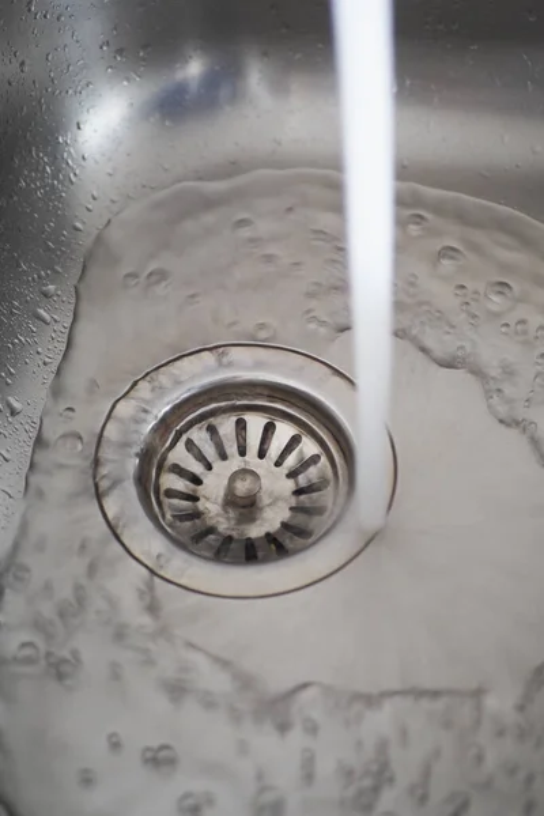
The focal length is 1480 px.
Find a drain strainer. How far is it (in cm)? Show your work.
Pixel: (234, 469)
Edges: (95, 469), (395, 469)
Apparent size = 395 − 95 = 300 px
True size ≈ 11.3 cm
Distance from the camera = focal length × true size / apparent size = 1480 × 11.3 / 300 = 55.7 cm
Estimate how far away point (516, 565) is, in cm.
52.9
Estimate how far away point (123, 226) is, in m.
0.606
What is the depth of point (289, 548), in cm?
54.5
